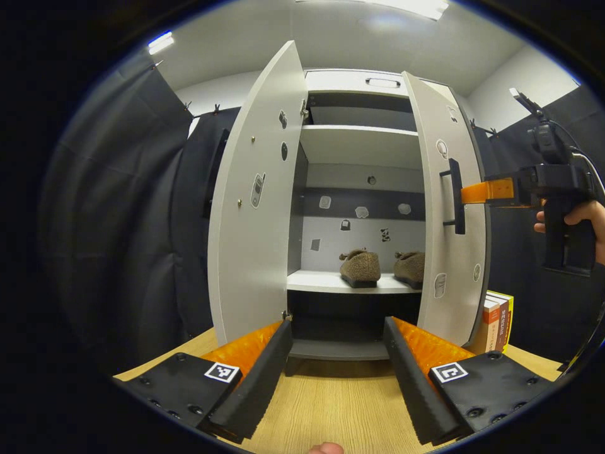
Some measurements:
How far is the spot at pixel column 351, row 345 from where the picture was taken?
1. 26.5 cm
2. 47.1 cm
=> 2. 47.1 cm
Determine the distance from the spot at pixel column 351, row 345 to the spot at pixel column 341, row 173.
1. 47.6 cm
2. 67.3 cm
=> 2. 67.3 cm
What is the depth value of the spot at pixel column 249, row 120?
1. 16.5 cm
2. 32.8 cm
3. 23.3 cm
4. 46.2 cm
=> 3. 23.3 cm
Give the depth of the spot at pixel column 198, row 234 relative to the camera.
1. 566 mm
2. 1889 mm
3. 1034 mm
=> 3. 1034 mm
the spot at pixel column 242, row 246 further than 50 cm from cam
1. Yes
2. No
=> 2. No
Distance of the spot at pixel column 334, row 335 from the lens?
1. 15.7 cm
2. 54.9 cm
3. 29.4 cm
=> 2. 54.9 cm
